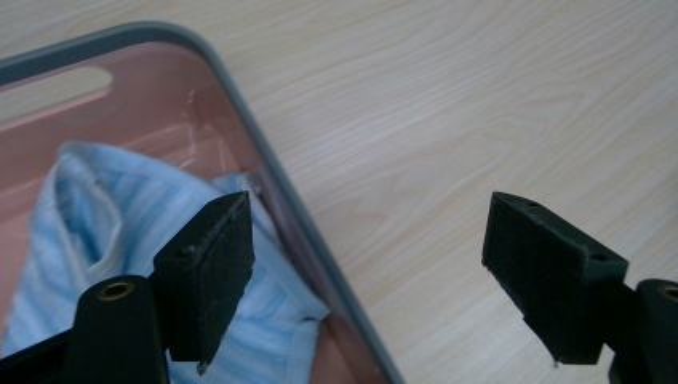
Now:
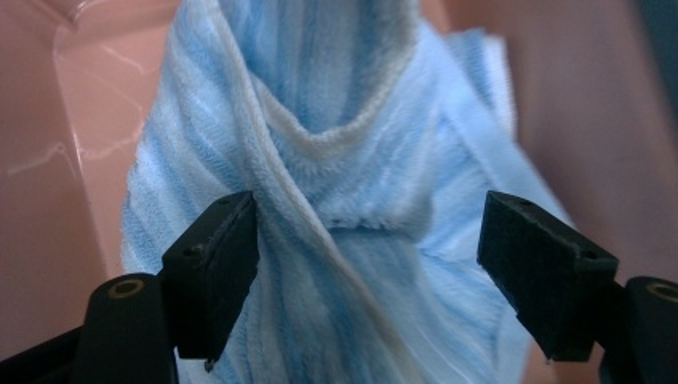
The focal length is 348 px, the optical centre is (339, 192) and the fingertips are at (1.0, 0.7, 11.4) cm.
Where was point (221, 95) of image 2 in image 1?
[58, 253]
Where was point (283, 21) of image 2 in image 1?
[93, 208]
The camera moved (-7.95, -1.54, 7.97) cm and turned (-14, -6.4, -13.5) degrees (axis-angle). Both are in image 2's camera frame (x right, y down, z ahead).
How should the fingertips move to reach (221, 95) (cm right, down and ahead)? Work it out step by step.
In image 1: (58, 253)
Lens distortion: small
Corrected for the turn = (58, 253) rotated by (14, 6.4, 13.5) degrees = (118, 108)
Disparity in x = 118 - 221 = -103 px
Pixels from centre = 118 - 339 = -221 px
Depth = (focal length * move right - pixels from centre * move ahead) / disparity = (348 * (-7.95) - (-221) * 7.97) / (-103) = (-2766.6 - (-1761.37)) / (-103) = -1005.23 / (-103) = 9.8 cm
Right of the camera = (x - centre x) * depth / focal length = (221 - 339) * 9.8 / 348 = -3.3 cm
Down from the camera = (y - centre y) * depth / focal length = (95 - 192) * 9.8 / 348 = -2.7 cm
Offset = (right, down, depth) - fingertips = (-3.3, -2.7, 9.8) - (1.0, 0.7, 11.4) = (-4.3, -3.4, -1.6) cm
Between the fingers? no
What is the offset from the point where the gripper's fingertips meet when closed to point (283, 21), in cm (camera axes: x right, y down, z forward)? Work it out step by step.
In image 1: (93, 208)
Lens distortion: small
Corrected for the turn = (93, 208) rotated by (14, 6.4, 13.5) degrees = (152, 72)
Disparity in x = 152 - 283 = -131 px
Pixels from centre = 152 - 339 = -187 px
Depth = (focal length * move right - pixels from centre * move ahead) / disparity = (348 * (-7.95) - (-187) * 7.97) / (-131) = (-2766.6 - (-1490.39)) / (-131) = -1276.21 / (-131) = 9.7 cm
Right of the camera = (x - centre x) * depth / focal length = (283 - 339) * 9.7 / 348 = -1.6 cm
Down from the camera = (y - centre y) * depth / focal length = (21 - 192) * 9.7 / 348 = -4.8 cm
Offset = (right, down, depth) - fingertips = (-1.6, -4.8, 9.7) - (1.0, 0.7, 11.4) = (-2.6, -5.5, -1.7) cm
Between the fingers? no
